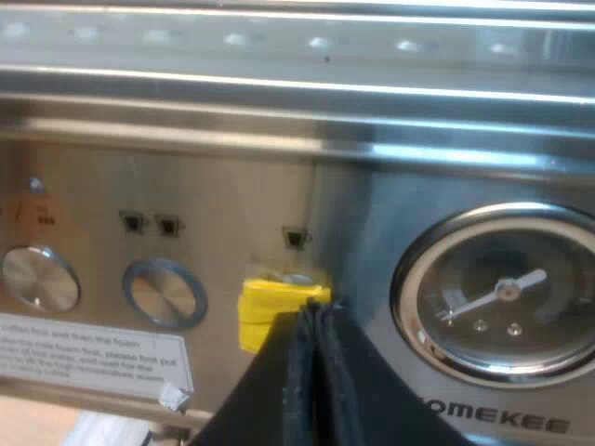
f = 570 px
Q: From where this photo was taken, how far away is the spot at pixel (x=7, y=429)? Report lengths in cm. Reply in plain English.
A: The camera is separated from the spot at pixel (x=7, y=429) by 41.7 centimeters.
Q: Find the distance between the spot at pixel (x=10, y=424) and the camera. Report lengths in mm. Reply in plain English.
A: The z-distance from the camera to the spot at pixel (x=10, y=424) is 420 millimeters.
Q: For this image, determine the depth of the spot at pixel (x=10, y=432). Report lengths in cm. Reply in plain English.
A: The spot at pixel (x=10, y=432) is at a depth of 41.6 centimeters.
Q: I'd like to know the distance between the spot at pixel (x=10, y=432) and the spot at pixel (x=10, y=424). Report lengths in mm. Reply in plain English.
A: The Euclidean distance from the spot at pixel (x=10, y=432) to the spot at pixel (x=10, y=424) measures 7 millimeters.
